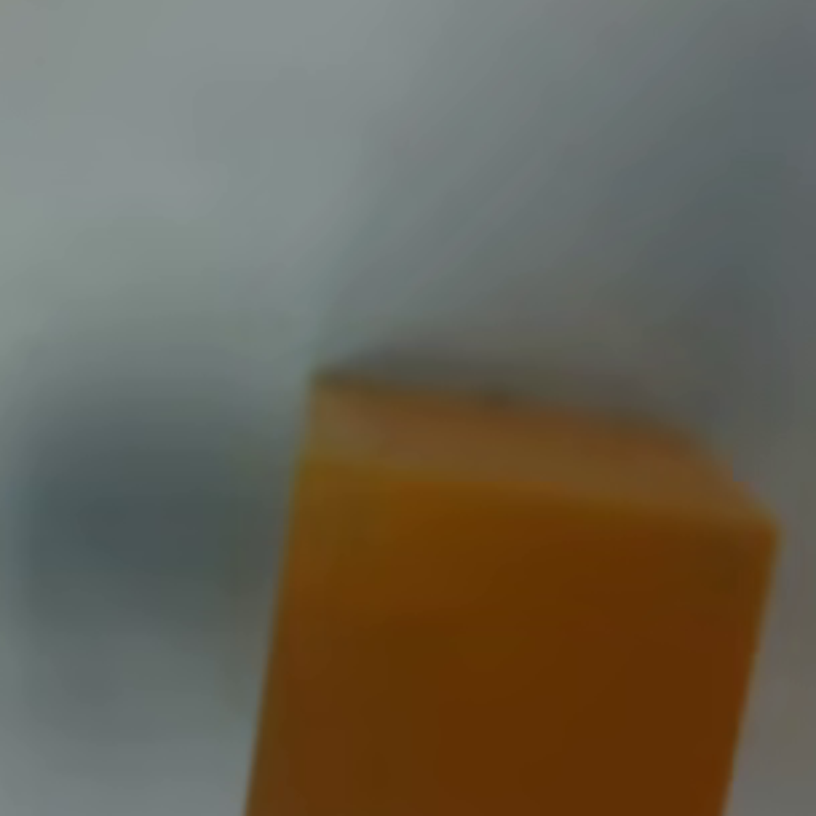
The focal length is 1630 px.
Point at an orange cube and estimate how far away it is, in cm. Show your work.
Pixel: (525, 592)
Edge pixels: (277, 630), (738, 708)
Span in pixels = √((738 - 277)² + (708 - 630)²) = 468 px
Physical span ≈ 3.7 cm
Distance from the camera = focal length · physical span / span in pixels = 1630 · 3.7 / 468 = 12.9 cm
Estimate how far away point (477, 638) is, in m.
0.131
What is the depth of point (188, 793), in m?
0.166
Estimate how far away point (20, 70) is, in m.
0.156
